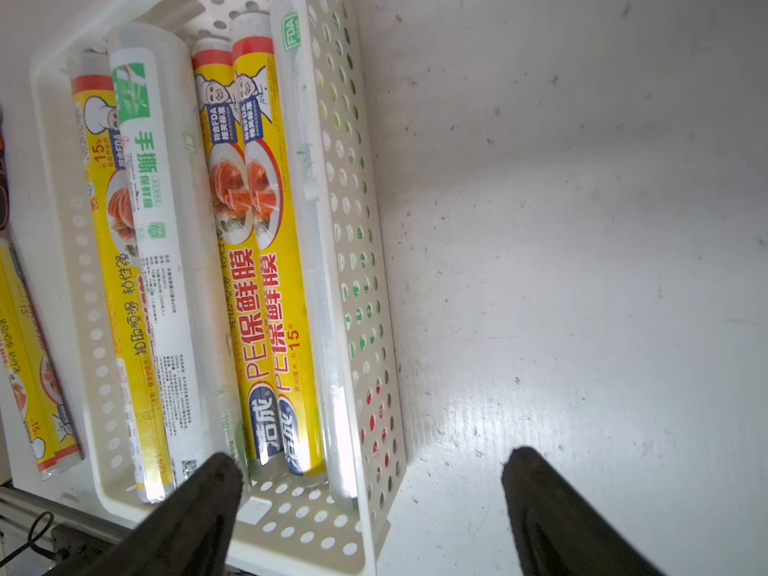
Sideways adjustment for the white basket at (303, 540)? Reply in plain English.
To be in line with the white basket at (303, 540), the fingertips should slide 1.4 inches left.
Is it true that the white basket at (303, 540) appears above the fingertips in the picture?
No.
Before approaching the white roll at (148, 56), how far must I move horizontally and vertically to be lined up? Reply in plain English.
Lining the jaws up with the white roll at (148, 56) requires a translation of 5.3 inches left and 4.5 inches up.
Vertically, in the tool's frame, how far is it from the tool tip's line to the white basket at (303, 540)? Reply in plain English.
Aligning the fingers with the white basket at (303, 540), as seen in the wrist camera, takes a vertical move of 5.2 inches down.
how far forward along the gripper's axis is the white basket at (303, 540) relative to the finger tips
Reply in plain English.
In the pointing direction, the distance still to close between the jaws and the white basket at (303, 540) is 2.1 inches.
